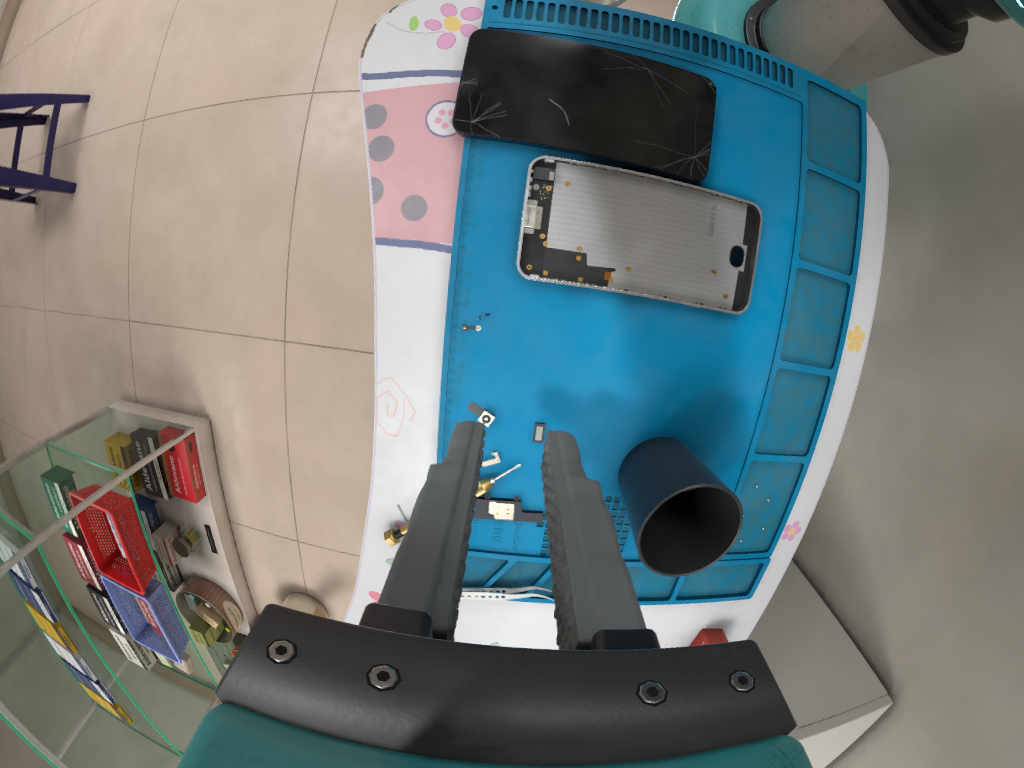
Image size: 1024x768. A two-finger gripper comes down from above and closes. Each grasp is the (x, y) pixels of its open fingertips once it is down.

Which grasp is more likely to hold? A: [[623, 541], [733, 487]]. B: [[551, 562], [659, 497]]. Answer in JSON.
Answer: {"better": "A", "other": "slips"}

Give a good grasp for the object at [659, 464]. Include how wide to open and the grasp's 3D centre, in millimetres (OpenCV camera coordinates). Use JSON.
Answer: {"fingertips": [[616, 541], [733, 468]], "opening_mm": 89, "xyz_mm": [105, 78, 254]}

